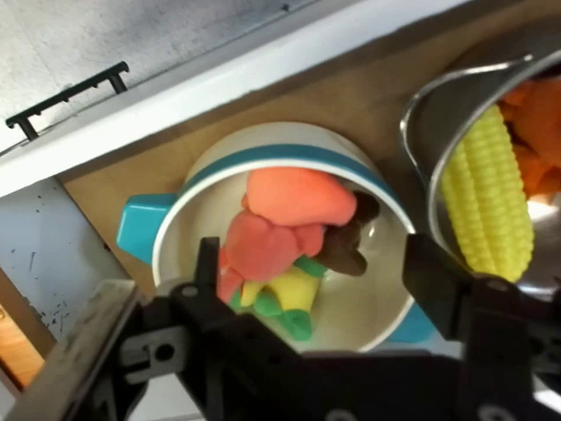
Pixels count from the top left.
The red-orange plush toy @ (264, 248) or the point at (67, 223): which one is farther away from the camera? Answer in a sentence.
Comparing the point at (67, 223) and the red-orange plush toy @ (264, 248), the more distant object is the point at (67, 223).
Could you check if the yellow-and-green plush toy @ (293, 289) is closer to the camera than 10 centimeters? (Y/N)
N
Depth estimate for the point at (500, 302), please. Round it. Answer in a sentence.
In this image, the depth of the point at (500, 302) is roughly 12 centimeters.
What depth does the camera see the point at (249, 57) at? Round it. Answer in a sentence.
The camera is separated from the point at (249, 57) by 15 centimeters.
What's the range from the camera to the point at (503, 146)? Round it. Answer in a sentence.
The distance between the camera and the point at (503, 146) comes out to 20 centimeters.
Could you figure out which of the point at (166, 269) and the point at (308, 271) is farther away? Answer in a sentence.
Between the point at (166, 269) and the point at (308, 271), the object deeper in the scene is the point at (308, 271).
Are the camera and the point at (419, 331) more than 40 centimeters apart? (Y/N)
N
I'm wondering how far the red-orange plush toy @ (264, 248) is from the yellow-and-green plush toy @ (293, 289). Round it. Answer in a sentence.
The yellow-and-green plush toy @ (293, 289) and the red-orange plush toy @ (264, 248) sit about 5 centimeters from each other.
